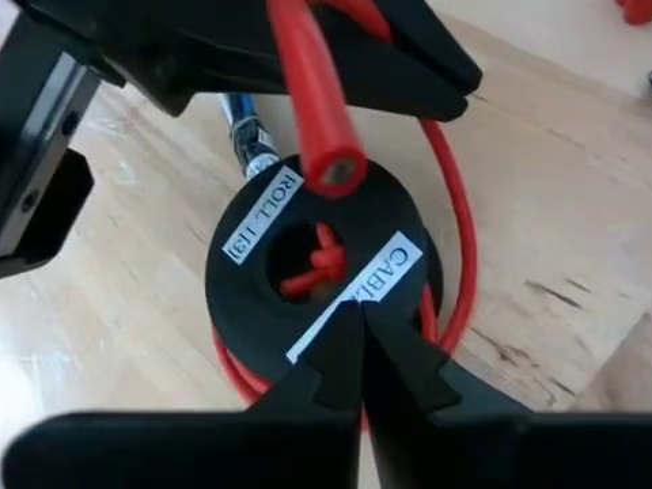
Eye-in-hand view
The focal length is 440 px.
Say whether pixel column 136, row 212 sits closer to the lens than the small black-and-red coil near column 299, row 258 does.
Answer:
no
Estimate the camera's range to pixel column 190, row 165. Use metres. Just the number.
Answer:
0.195
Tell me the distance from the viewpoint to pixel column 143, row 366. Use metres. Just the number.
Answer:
0.175
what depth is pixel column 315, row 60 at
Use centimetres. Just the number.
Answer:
5.6
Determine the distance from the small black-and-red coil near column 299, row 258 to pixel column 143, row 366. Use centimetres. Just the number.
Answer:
8.8
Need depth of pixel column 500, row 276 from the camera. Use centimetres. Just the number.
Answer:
13.7
